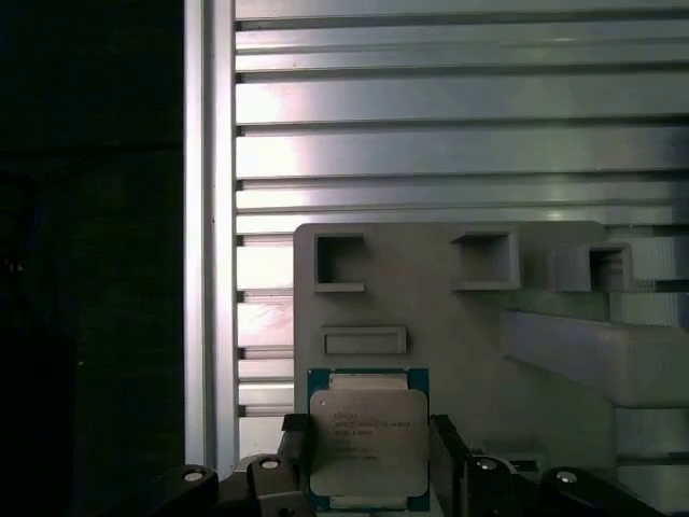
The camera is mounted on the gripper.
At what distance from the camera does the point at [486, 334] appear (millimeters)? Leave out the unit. 292
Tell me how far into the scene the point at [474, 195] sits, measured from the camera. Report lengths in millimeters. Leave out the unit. 305
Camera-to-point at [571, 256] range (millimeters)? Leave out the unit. 270
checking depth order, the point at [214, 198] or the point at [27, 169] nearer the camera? point at [214, 198]
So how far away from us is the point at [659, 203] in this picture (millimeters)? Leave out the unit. 303
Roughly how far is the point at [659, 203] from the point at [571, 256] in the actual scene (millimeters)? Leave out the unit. 97
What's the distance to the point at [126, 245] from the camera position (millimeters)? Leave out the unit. 1141
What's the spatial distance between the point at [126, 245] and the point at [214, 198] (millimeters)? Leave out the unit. 966
